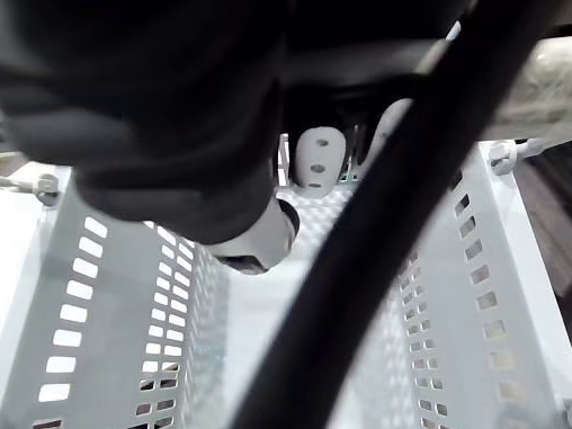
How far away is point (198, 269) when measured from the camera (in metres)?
0.382

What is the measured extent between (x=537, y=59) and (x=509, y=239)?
11.3 centimetres

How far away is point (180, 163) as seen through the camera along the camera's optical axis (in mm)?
63

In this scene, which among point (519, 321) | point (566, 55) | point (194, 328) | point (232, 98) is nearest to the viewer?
point (232, 98)

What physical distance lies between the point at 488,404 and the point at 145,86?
22.1cm

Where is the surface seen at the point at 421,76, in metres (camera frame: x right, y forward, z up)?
(0.031, 0.081, 0.032)

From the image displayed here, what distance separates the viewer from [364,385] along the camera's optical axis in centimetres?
33.5

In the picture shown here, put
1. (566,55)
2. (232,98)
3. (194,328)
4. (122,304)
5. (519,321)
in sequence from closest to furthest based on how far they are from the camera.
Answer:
(232,98) → (566,55) → (519,321) → (122,304) → (194,328)

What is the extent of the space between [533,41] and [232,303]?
0.357 m

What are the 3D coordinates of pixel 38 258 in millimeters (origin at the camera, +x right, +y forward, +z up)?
(-134, 174, -24)

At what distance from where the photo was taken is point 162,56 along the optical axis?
48 millimetres

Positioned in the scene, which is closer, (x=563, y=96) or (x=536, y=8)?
(x=536, y=8)

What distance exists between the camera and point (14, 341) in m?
0.155

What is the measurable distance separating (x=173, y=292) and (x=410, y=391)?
23.8cm

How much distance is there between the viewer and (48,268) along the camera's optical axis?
0.177 metres

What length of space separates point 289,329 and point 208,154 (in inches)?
1.40

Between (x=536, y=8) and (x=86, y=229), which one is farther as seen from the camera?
(x=86, y=229)

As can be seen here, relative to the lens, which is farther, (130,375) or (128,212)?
(130,375)

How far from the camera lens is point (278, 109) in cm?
7.1

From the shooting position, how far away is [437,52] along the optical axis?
7.8 centimetres

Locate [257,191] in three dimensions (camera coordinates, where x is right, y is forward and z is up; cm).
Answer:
(-0.7, 7.8, 0.5)

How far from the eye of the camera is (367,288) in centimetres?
6.0
